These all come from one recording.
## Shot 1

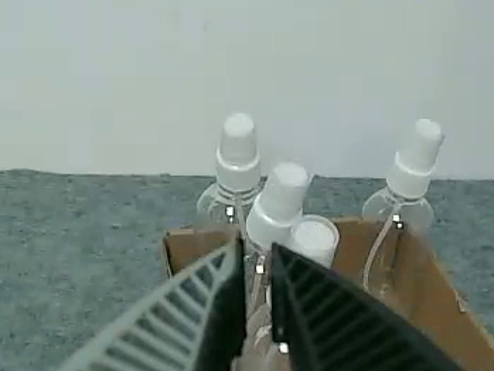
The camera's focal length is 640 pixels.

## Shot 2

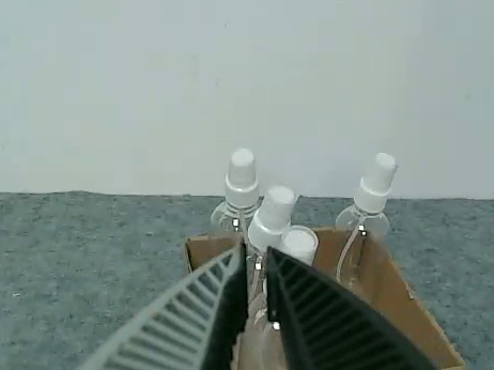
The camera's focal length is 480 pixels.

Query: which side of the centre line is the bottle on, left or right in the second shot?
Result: right
